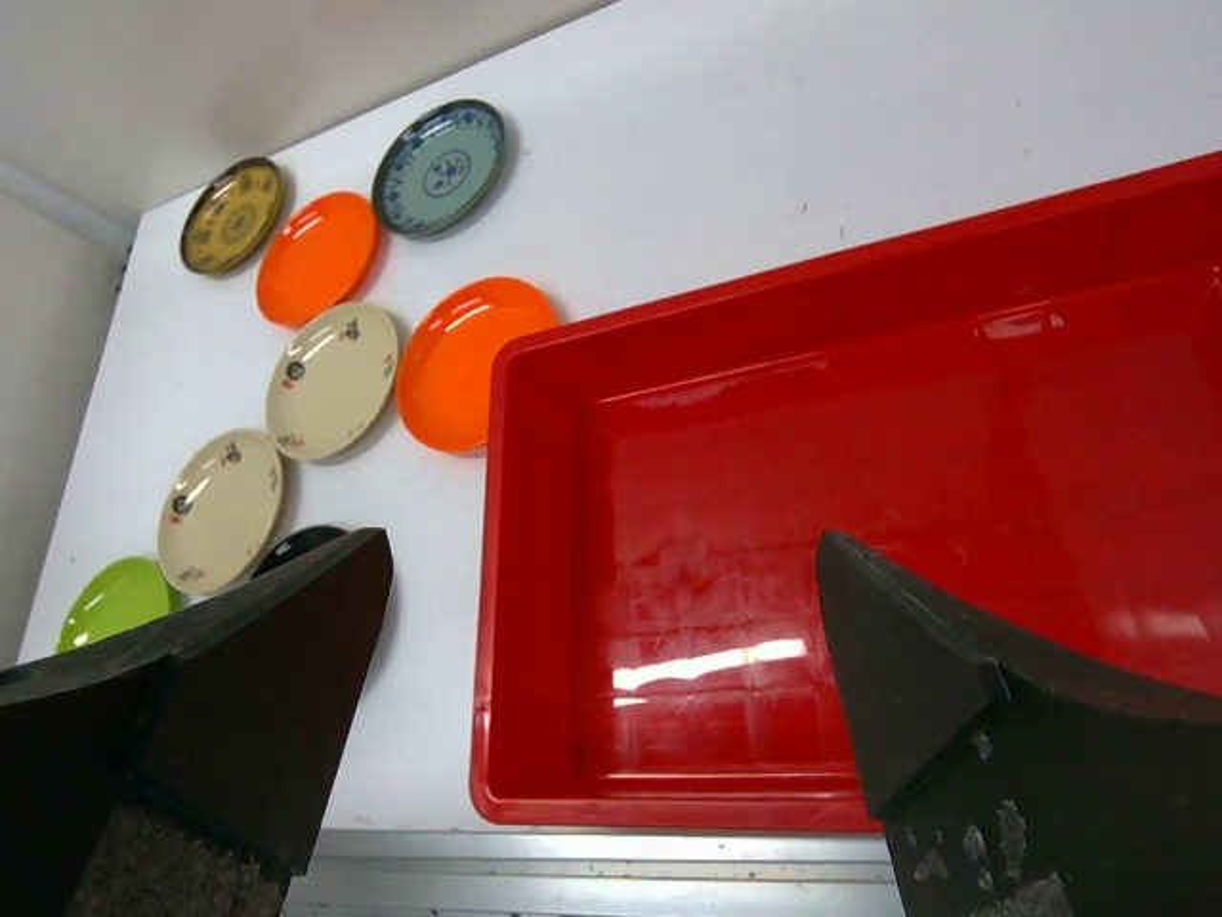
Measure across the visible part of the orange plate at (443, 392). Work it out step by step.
Physical size ~ 15.0 cm
Opposite edges: (418, 440), (514, 279)
Size in the image = sqrt((514 - 418)**2 + (440 - 279)**2) = 187 px
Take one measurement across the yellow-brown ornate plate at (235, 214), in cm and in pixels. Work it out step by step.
Physical size ~ 14.6 cm
Opposite edges: (191, 268), (273, 165)
Size in the image = sqrt((273 - 191)**2 + (268 - 165)**2) = 132 px
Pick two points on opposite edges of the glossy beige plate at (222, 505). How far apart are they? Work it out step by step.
Physical size ~ 15.3 cm
Opposite edges: (181, 591), (261, 432)
Size in the image = sqrt((261 - 181)**2 + (591 - 432)**2) = 178 px
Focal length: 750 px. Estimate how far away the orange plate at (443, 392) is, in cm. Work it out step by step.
Depth = focal length * physical size / size in the image = 750 * 15.0 / 187 = 60.2 cm
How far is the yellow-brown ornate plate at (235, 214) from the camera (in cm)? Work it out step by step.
Depth = focal length * physical size / size in the image = 750 * 14.6 / 132 = 83.0 cm
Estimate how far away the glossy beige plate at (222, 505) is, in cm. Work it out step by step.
Depth = focal length * physical size / size in the image = 750 * 15.3 / 178 = 64.5 cm
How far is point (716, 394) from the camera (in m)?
0.506
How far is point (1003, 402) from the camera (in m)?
0.428
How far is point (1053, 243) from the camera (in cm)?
39.7
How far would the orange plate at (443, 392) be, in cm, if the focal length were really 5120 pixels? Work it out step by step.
Depth = focal length * physical size / size in the image = 5120 * 15.0 / 187 = 410.7 cm
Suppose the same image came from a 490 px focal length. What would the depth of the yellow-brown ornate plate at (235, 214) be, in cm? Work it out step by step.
Depth = focal length * physical size / size in the image = 490 * 14.6 / 132 = 54.2 cm
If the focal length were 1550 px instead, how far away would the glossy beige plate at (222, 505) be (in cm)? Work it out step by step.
Depth = focal length * physical size / size in the image = 1550 * 15.3 / 178 = 133.2 cm
